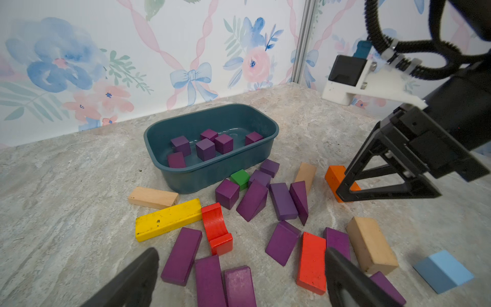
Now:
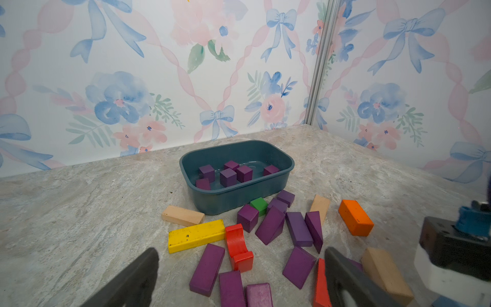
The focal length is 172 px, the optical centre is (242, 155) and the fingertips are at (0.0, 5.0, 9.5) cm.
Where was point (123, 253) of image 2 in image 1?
[84, 247]
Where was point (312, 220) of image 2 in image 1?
[297, 192]
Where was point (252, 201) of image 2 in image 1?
[233, 175]
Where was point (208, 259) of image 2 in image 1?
[183, 245]
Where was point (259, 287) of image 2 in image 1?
[239, 273]
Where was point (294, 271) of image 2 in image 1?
[277, 248]
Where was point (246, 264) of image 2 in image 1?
[225, 247]
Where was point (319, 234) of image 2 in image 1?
[304, 207]
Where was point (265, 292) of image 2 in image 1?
[245, 277]
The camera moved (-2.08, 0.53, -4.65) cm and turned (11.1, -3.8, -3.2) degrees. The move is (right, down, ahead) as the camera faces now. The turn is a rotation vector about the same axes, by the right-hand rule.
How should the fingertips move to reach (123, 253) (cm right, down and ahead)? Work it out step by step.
Same point in image 1: (84, 247)
Lens distortion: small
Corrected for the turn = (84, 247) rotated by (-11.1, 3.8, 3.2) degrees = (80, 278)
Parallax in x = 80 − 123 = -43 px
Pixels from centre = 80 − 242 = -162 px
Depth = (focal length × move right − pixels from centre × move ahead) / parallax = (172 × (-2.08) − (-162) × (-4.65)) / (-43) = (-357.76 − 753.3) / (-43) = -1111.06 / (-43) = 25.8 cm
Right of the camera ≈ -17.8 cm
Down from the camera ≈ 13.7 cm
From the fingertips = (right, down, depth) − fingertips = (-17.8, 13.7, 25.8) − (0.0, 5.0, 9.5) = (-17.8, 8.7, 16.3) cm
Would closing now pinch that exact spot? no
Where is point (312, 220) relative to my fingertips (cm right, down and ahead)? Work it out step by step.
Same point in image 1: (297, 192)
Lens distortion: small, but non-square pixels can throw off triangulation
Estimated depth ≈ 29.5 cm
Right of the camera ≈ 12.1 cm
Down from the camera ≈ 10.5 cm
From the fingertips = (right, down, depth) − fingertips = (12.1, 10.5, 29.5) − (0.0, 5.0, 9.5) = (12.1, 5.5, 20.0) cm
Would closing now pinch that exact spot? no
